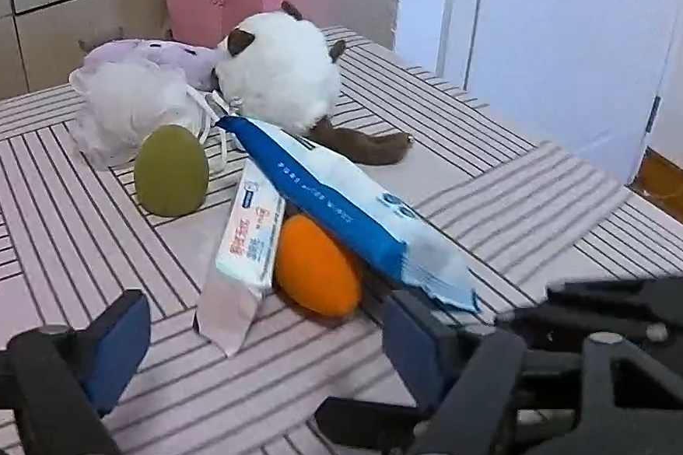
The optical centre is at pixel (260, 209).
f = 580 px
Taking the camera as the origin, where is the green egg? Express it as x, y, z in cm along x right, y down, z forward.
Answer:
(-4.6, 0.3, 29.2)
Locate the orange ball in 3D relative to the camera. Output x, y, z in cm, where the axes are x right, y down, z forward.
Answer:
(2.2, 4.3, 23.1)
